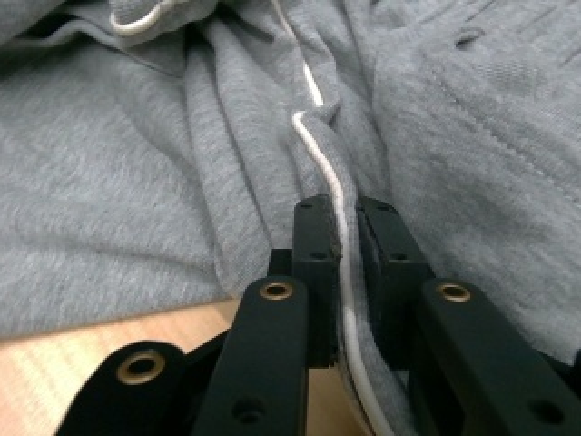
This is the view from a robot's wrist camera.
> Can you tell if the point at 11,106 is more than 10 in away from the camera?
no
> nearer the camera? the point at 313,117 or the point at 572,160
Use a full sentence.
Between the point at 313,117 and the point at 572,160, the lens is nearest to the point at 572,160.
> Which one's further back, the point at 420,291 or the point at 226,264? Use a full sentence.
Between the point at 420,291 and the point at 226,264, the object deeper in the scene is the point at 226,264.
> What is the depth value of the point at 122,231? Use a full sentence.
From the lens, the point at 122,231 is about 4.0 in away.
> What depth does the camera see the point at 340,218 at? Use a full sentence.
The distance from the camera to the point at 340,218 comes out to 3.7 in.
